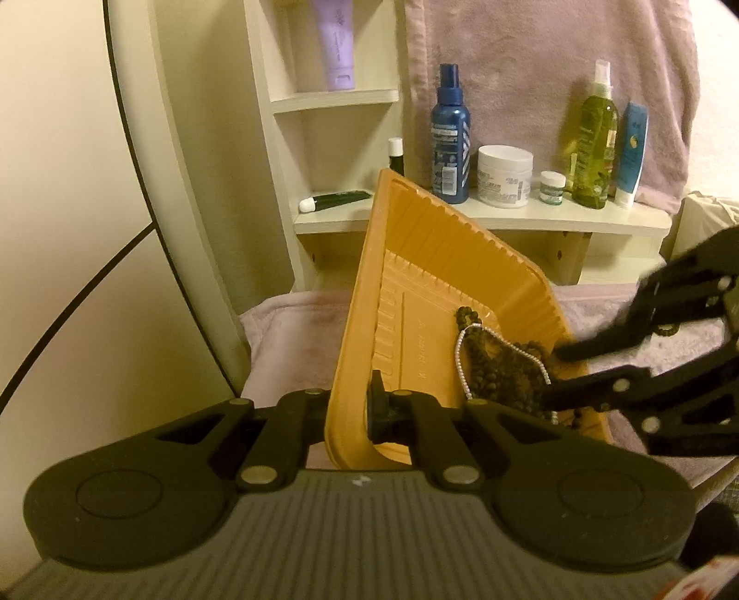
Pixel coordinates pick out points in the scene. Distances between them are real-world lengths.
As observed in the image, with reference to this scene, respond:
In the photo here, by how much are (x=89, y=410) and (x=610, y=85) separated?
71.4 cm

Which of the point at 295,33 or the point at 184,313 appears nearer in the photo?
the point at 295,33

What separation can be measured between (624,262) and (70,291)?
72.0 cm

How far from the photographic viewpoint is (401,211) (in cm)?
29.8

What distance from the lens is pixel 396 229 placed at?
0.307 m

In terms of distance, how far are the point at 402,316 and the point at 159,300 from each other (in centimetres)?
35.1

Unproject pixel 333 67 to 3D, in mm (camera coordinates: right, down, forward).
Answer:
(-26, -211, 271)

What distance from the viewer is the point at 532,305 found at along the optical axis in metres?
0.318

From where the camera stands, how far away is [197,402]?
0.505 meters

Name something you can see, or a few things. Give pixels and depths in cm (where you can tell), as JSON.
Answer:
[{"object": "thin white chain", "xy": [459, 365]}, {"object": "dark bead necklace", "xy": [503, 374]}, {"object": "orange tray", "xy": [439, 286], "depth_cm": 32.5}]

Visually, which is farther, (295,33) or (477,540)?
(295,33)

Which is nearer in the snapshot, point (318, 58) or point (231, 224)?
point (318, 58)

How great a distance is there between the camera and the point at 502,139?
0.338 m

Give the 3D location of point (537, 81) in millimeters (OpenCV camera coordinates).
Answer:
(194, -233, 290)

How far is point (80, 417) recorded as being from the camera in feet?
0.875

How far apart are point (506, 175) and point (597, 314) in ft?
0.616

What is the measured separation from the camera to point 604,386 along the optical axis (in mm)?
127

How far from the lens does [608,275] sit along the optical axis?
0.385 m
